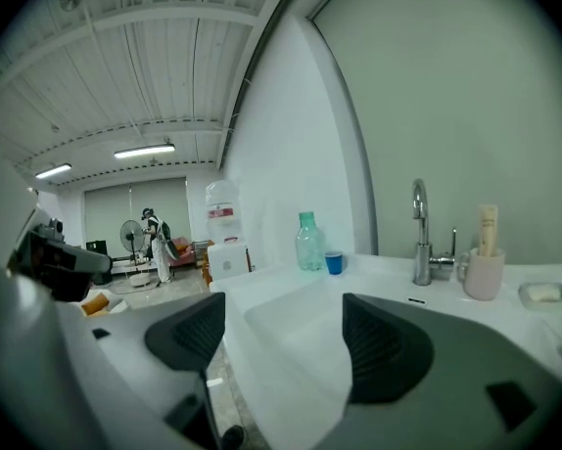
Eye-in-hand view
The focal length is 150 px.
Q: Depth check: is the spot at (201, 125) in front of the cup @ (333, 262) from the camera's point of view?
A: nope
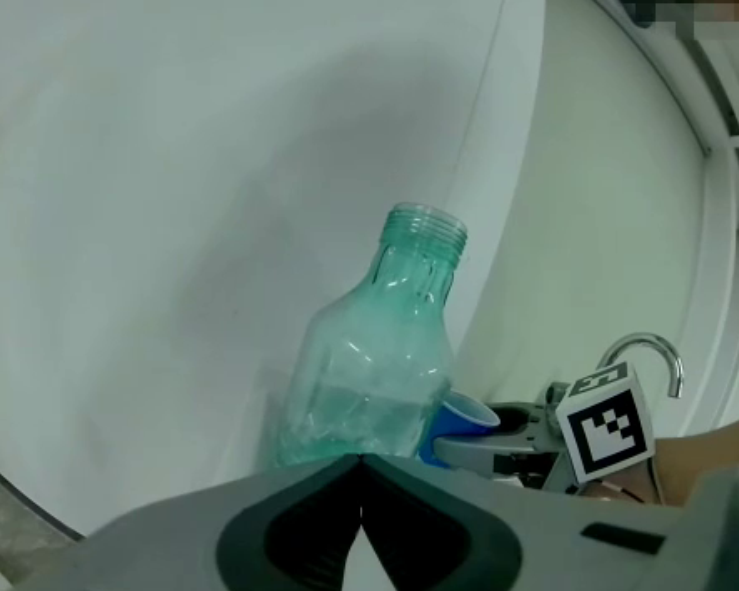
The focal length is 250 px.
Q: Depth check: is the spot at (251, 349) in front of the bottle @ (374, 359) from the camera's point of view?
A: nope
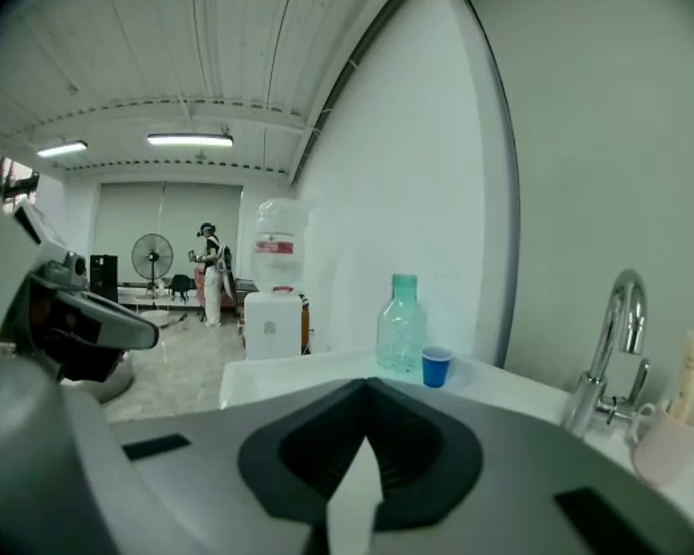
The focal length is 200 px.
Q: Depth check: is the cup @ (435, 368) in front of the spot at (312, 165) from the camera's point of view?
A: yep
